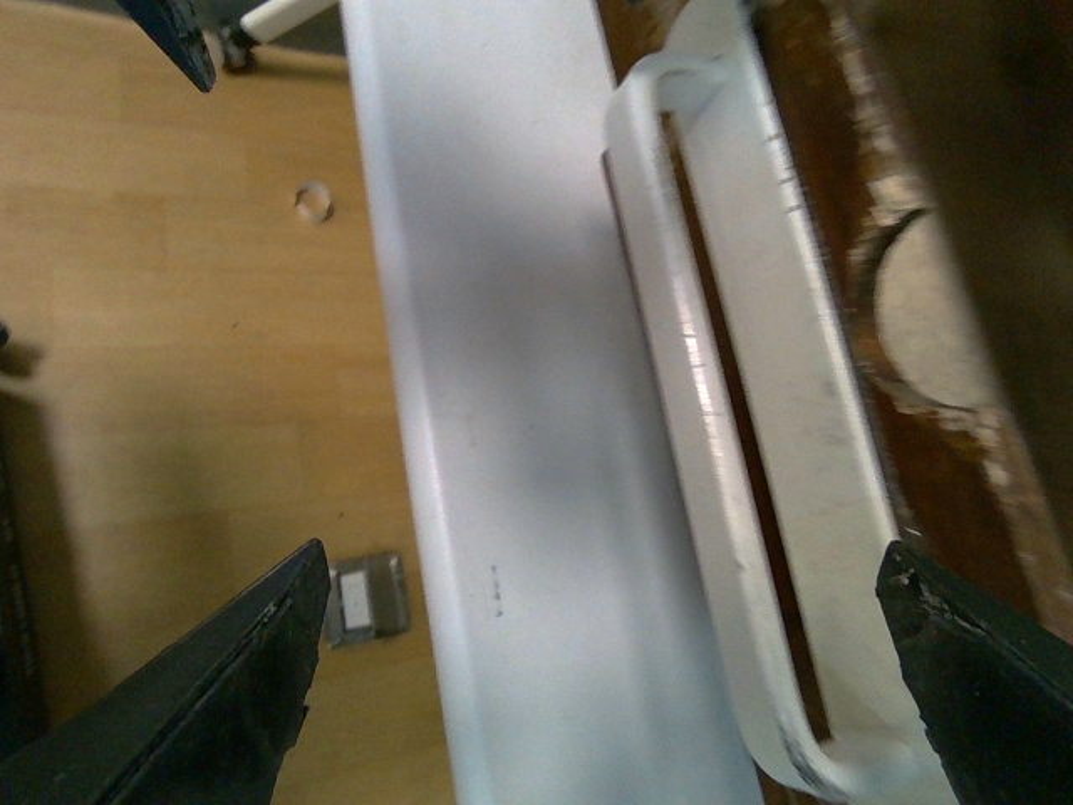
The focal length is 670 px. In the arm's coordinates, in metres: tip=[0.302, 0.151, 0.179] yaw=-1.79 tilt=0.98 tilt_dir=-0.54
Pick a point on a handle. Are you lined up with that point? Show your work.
Handle: pixel (850, 767)
Going straight down, the gripper lands at: (352, 627)
Gap right in the image ≈ 0.063 m
Gap up in the image ≈ -0.032 m
Image right, in the arm's axes = (cos(yaw), sin(yaw)) = (cos(-1.79), sin(-1.79)) = (-0.217, -0.976)
Image up, in the arm's axes = (-sin(yaw), cos(yaw)) = (0.976, -0.217)
Move = gap right × image right + gap up × image up = 0.063 × (-0.217, -0.976) + (-0.032) × (0.976, -0.217) = (-0.045, -0.055) m
Goal = tip + move = (0.302, 0.151) + (-0.045, -0.055) = (0.257, 0.096) m
Length of the move = √((-0.045)² + (-0.055)²) = 0.071 m
Lined up (within 0.02 m)? 0.071 ≥ 0.02, so no
